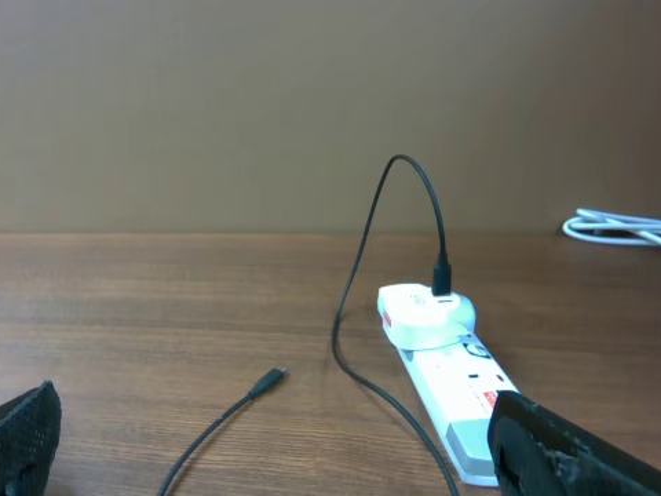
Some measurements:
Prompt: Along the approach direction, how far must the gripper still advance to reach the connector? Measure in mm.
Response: The connector lies ahead of the gripper tips, along the gripper axis, by 213 millimetres.

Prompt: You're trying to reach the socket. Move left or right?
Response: To center on the socket, the arm must translate right.

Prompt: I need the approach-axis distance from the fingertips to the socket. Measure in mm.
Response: The forward distance from the fingertips along the gripper's pointing direction to the socket is 189 millimetres.

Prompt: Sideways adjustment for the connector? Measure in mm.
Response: The lateral offset of the connector from the gripper fingertips is 3 millimetres to the left.

